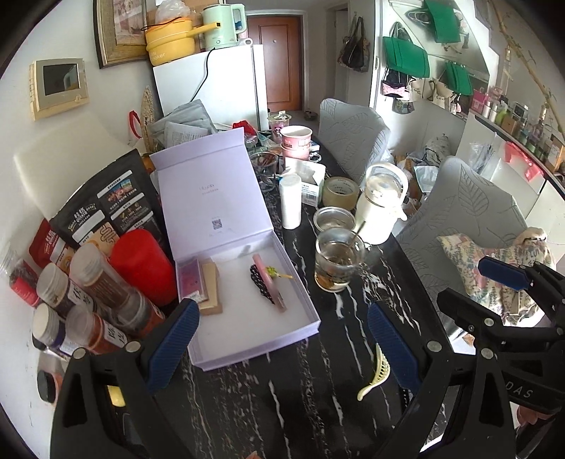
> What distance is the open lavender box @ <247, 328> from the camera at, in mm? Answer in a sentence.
In this image, the depth of the open lavender box @ <247, 328> is roughly 374 millimetres.
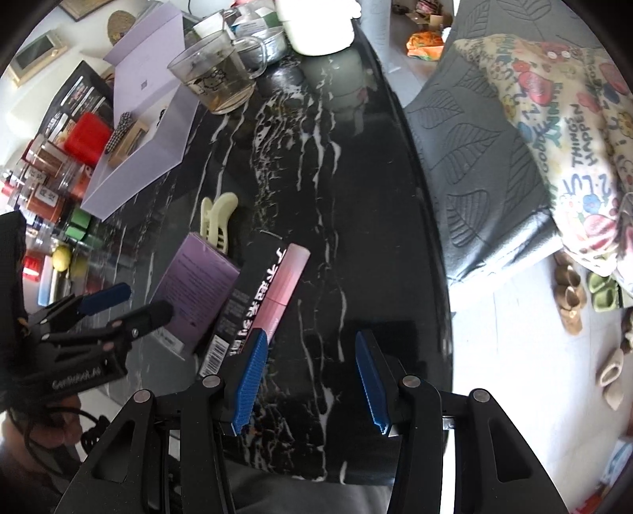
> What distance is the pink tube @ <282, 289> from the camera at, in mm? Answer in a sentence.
In this image, the depth of the pink tube @ <282, 289> is roughly 158 millimetres.
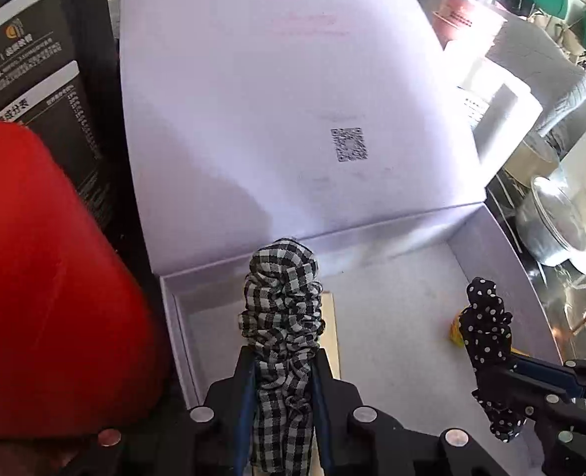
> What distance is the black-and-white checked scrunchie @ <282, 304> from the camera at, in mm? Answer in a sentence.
In this image, the depth of the black-and-white checked scrunchie @ <282, 304> is roughly 109 millimetres.
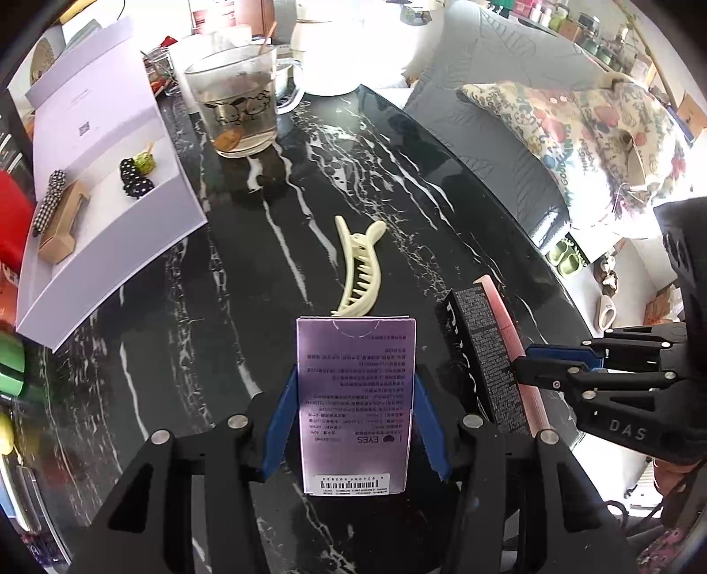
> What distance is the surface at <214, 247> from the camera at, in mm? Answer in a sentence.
In this image, the depth of the surface at <214, 247> is roughly 192 millimetres.
